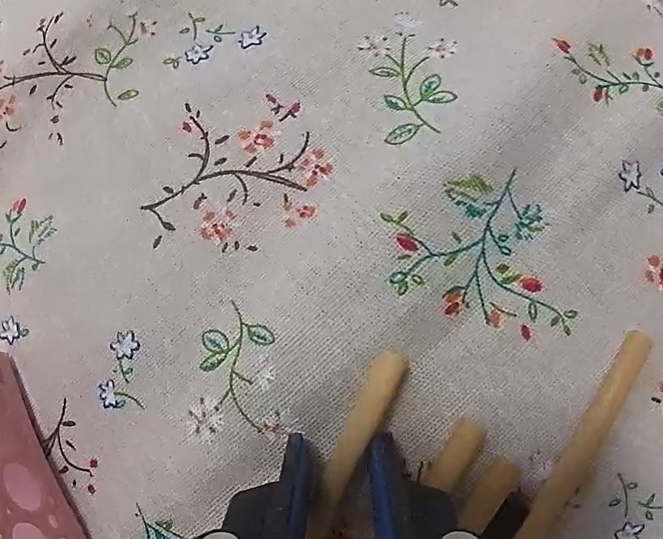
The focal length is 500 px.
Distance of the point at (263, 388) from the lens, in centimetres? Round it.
12 centimetres.

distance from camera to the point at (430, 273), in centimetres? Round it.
13 centimetres.

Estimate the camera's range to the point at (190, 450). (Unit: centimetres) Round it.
12 centimetres.

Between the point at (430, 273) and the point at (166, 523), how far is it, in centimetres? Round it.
10 centimetres.

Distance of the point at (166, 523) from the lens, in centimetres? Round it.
12 centimetres.

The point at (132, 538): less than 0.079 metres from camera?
No.

